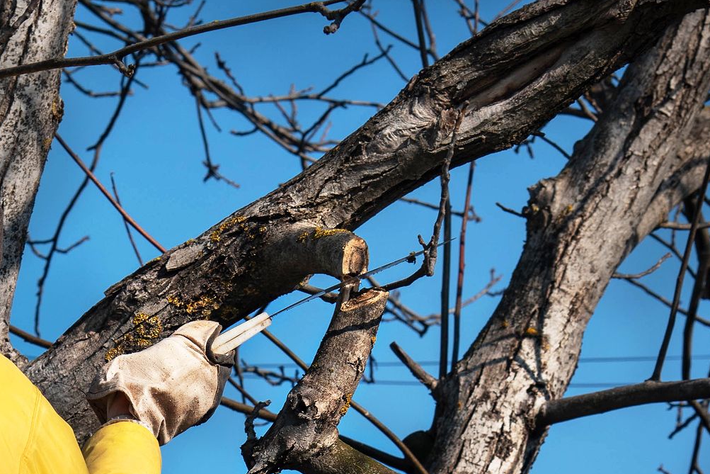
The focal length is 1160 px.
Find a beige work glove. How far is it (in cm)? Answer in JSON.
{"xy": [167, 380], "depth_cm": 150.9}
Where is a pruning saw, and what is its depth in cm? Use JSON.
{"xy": [266, 319], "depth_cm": 158.2}
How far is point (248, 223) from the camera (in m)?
1.703
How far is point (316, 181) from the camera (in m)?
1.700
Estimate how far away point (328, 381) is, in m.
1.464
